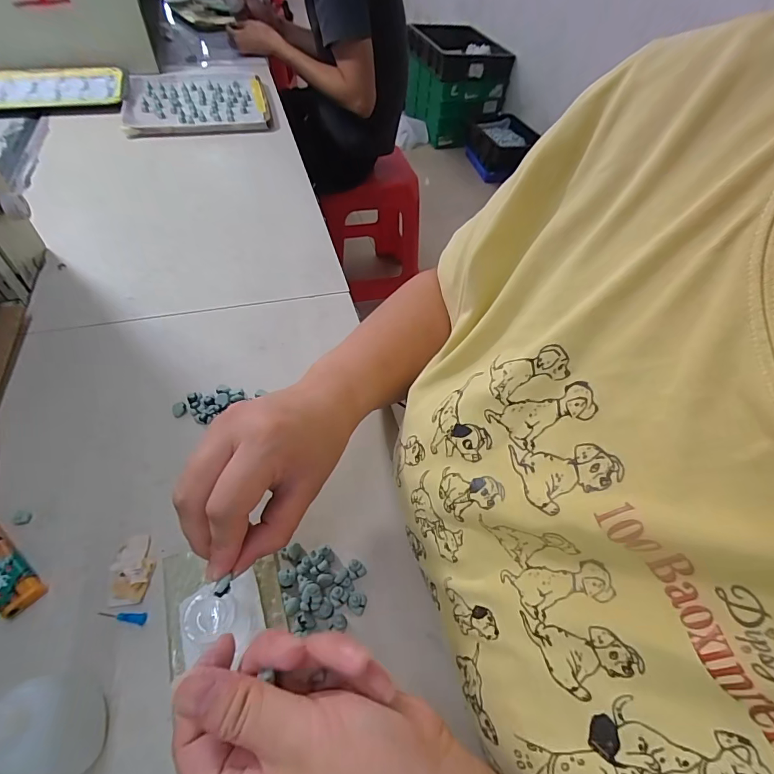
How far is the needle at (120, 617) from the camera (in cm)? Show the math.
Opposite edges: (99, 614), (147, 615)
Physical size ≈ 3.1 cm
Apparent size = √((147 - 99)² + (615 - 614)²) = 48 px
Focal length ≈ 420 px
Distance = focal length · physical size / apparent size = 420 · 3.1 / 48 = 27.1 cm
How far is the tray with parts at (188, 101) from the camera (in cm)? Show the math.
Opposite edges: (122, 106), (269, 100)
Physical size ≈ 27.0 cm
Apparent size = √((269 - 122)² + (106 - 100)²) = 147 px
Distance = focal length · physical size / apparent size = 420 · 27.0 / 147 = 77.1 cm
